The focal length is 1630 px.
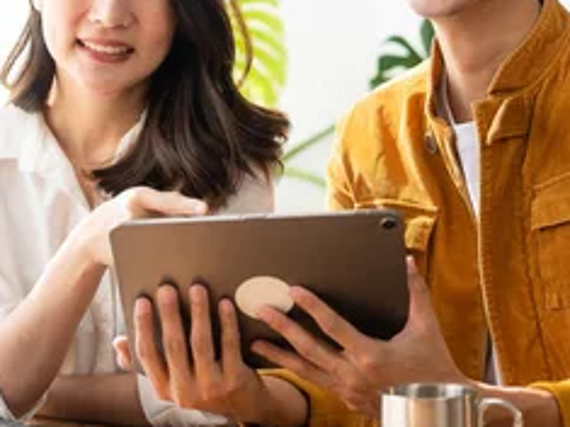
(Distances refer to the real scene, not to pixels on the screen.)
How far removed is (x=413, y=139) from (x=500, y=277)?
0.73ft

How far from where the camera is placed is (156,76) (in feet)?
7.48

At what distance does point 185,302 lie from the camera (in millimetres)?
1662

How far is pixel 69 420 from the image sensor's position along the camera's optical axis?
2019 mm

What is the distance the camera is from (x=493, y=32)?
2.15m

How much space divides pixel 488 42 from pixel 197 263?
2.33 feet

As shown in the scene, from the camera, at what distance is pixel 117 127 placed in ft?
7.42

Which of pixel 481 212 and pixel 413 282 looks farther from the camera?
pixel 481 212

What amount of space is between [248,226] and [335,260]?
9 centimetres

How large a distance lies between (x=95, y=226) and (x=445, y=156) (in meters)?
0.50

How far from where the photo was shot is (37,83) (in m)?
2.25

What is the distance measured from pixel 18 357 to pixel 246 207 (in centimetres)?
42

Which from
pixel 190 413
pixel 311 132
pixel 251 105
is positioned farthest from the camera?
pixel 311 132

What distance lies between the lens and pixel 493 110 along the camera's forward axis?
2.09 metres

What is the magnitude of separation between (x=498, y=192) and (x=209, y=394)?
0.54 metres

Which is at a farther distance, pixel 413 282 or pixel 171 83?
pixel 171 83

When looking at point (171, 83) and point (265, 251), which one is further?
point (171, 83)

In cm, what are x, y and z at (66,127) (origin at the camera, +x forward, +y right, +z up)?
(225, -30, 12)

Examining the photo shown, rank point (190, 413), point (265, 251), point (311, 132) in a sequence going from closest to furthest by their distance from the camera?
point (265, 251) < point (190, 413) < point (311, 132)

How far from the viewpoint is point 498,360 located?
7.04 feet

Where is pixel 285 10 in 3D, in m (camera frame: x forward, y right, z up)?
(4.27, 0.00, 0.53)

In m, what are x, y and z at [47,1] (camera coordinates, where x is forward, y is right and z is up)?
(2.19, -0.32, 0.29)

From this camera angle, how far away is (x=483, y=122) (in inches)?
82.4
